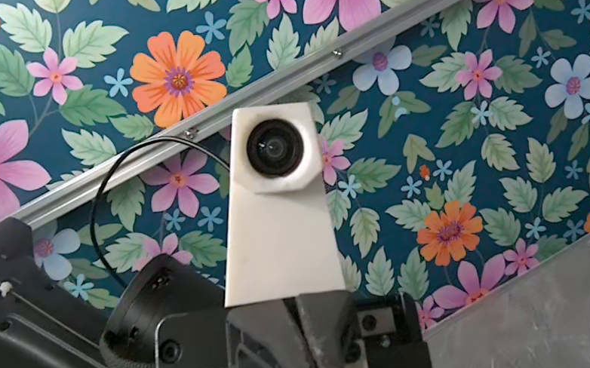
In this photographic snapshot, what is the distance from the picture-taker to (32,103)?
0.643 metres

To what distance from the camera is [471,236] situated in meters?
0.773

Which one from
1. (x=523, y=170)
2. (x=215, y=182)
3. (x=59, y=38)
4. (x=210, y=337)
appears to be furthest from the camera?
(x=523, y=170)

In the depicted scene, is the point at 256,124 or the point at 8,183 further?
the point at 8,183

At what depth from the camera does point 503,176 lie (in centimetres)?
75.6

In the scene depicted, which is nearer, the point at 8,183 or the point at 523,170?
the point at 8,183

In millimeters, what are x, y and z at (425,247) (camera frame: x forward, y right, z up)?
(767, 201, -88)

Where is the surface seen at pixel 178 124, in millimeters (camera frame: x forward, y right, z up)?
(655, -145, 73)

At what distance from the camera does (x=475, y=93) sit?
2.353 feet

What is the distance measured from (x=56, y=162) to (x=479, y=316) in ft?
1.933

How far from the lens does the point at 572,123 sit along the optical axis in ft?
2.452

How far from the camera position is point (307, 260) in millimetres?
191

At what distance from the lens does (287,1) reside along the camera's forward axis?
2.135 ft

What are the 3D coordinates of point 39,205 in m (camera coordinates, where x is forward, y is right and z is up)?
(0.655, -0.316, -0.023)

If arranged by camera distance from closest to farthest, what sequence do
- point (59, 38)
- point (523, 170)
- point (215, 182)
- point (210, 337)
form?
point (210, 337) < point (59, 38) < point (215, 182) < point (523, 170)

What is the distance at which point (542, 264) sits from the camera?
723mm

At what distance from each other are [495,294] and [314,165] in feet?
1.973

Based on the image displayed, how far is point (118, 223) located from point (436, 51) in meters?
0.489

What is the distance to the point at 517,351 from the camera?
0.613m

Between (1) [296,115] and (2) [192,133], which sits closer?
(1) [296,115]

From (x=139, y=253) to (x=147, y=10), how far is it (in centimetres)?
30.5

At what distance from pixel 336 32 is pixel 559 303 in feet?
1.427

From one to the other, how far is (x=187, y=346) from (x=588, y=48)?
754mm
